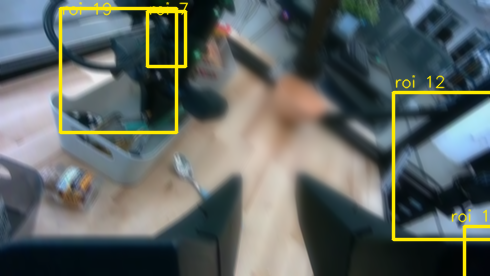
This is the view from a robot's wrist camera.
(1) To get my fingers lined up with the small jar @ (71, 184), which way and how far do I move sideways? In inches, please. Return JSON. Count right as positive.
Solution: {"right_in": -8}
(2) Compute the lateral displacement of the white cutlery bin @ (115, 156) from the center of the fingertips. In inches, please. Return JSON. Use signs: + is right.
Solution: {"right_in": -7}
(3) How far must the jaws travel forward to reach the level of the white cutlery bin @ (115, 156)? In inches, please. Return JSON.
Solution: {"value_in": 7}
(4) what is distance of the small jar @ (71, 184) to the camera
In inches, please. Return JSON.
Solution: {"value_in": 11}
